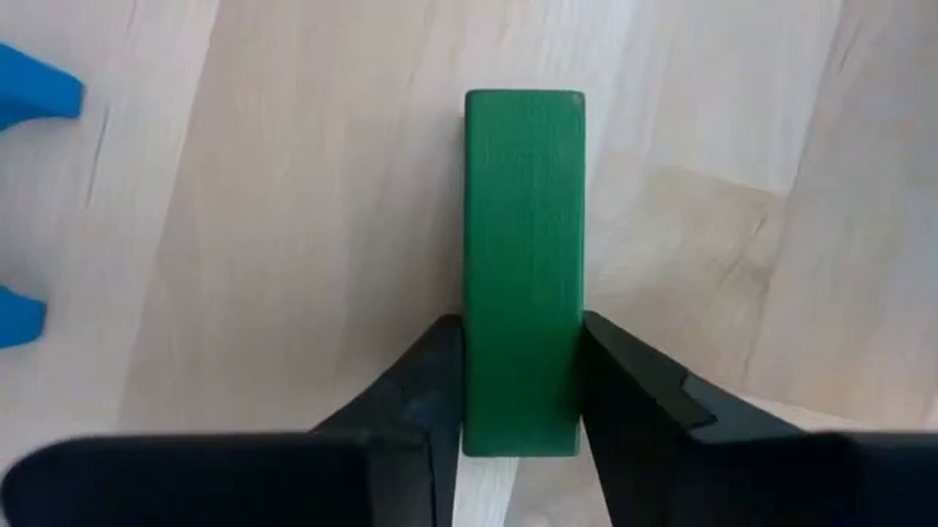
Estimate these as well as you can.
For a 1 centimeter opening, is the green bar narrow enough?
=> no
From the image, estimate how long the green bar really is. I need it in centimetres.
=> 7.1
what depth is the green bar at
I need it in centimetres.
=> 9.3
